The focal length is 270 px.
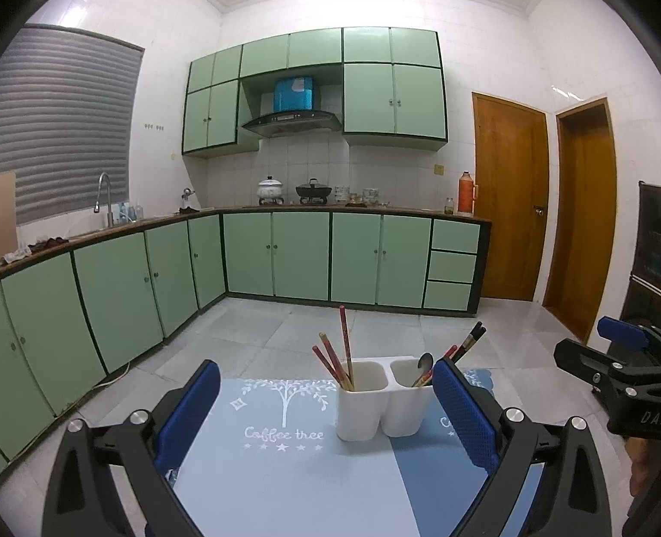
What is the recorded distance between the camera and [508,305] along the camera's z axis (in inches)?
84.74

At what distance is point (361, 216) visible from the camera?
1860mm

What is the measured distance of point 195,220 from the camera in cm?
174.8

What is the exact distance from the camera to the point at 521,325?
174.2 centimetres

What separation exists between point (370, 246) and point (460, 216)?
708 millimetres

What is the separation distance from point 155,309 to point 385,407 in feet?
4.99

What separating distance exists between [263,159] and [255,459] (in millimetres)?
2579

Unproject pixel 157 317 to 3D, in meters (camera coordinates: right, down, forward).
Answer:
(-1.070, 0.289, 1.358)

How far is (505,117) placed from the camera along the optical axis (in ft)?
6.04

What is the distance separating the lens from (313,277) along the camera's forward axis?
206.2cm

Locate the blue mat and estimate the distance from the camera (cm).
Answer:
[283, 474], 29.1 cm

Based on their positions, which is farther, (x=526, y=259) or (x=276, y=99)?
(x=526, y=259)

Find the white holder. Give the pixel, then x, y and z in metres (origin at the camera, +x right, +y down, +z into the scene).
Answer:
[380,403], at (0.072, 0.189, 0.334)

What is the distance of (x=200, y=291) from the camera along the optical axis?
185.6 cm

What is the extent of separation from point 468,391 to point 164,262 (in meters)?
1.74

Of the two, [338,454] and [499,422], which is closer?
[499,422]

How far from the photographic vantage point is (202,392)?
0.09 metres

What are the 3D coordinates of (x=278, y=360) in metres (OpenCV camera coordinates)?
(-0.289, 0.511, 1.396)

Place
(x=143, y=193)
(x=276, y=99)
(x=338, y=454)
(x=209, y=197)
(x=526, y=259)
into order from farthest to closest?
1. (x=209, y=197)
2. (x=526, y=259)
3. (x=276, y=99)
4. (x=143, y=193)
5. (x=338, y=454)
